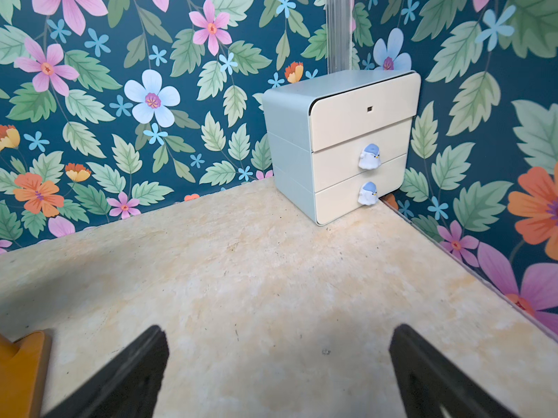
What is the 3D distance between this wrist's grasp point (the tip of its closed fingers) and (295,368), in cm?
13.2

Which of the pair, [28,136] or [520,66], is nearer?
[520,66]

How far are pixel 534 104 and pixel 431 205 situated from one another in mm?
148

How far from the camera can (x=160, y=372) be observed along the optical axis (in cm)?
9.1

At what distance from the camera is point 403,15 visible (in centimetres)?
31.0

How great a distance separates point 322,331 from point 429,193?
0.241 metres

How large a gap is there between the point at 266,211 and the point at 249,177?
14.4 centimetres

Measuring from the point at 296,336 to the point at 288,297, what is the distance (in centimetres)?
4.0

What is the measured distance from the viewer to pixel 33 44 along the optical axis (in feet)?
1.094

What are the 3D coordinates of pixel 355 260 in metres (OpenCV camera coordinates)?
(0.091, 0.057, 0.284)

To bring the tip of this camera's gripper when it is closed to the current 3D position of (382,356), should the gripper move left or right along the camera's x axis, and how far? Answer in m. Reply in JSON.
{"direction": "right", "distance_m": 0.088}

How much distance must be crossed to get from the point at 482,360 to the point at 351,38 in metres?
0.458

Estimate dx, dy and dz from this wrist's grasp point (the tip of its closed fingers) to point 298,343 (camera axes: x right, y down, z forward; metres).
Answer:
(0.020, 0.067, 0.121)

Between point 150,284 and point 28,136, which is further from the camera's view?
point 28,136

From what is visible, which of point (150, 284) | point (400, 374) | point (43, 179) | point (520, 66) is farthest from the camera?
point (43, 179)

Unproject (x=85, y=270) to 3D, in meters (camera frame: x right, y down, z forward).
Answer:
(-0.290, 0.086, 0.343)

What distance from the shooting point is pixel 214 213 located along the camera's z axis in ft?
1.356

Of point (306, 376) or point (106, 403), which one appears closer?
point (106, 403)

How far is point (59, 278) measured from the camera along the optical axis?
0.338m

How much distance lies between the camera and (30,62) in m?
0.342

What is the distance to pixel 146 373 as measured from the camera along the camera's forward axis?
82mm

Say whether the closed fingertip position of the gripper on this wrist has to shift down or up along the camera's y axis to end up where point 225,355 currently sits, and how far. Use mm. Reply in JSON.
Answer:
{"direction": "down", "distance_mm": 78}

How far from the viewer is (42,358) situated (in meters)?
0.235

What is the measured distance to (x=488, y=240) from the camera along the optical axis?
281 mm

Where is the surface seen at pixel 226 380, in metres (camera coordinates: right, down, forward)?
(-0.045, 0.136, 0.201)

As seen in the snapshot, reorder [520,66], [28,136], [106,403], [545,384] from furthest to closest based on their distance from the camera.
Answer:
[28,136] > [520,66] > [545,384] > [106,403]

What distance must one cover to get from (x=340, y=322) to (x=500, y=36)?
0.296 meters
